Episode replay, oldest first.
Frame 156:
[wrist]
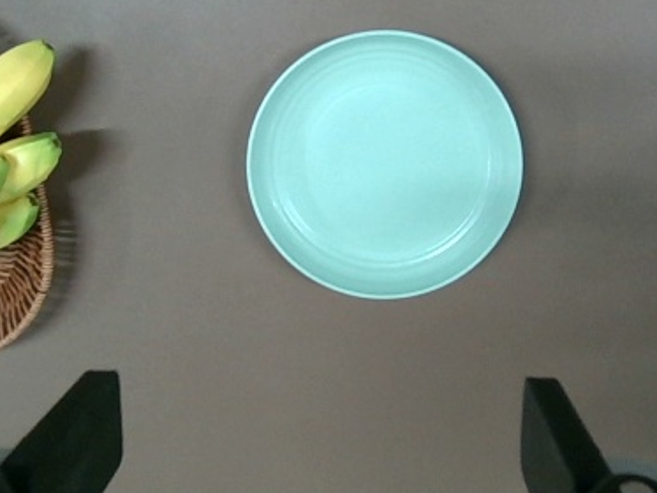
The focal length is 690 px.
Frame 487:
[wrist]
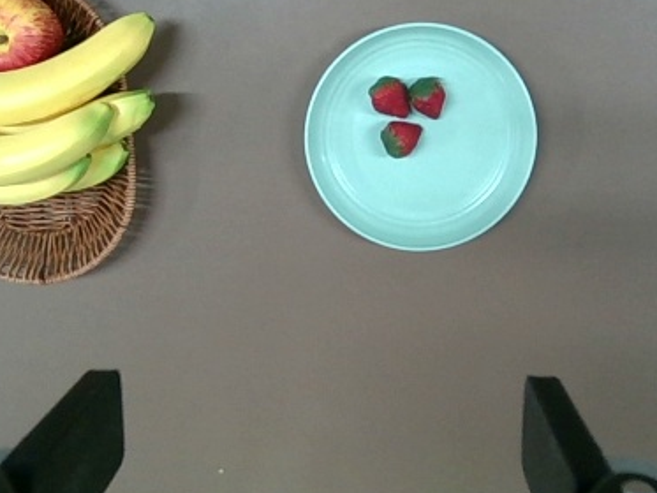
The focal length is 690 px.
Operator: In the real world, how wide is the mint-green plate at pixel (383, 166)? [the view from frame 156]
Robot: My estimate is 8 inches.
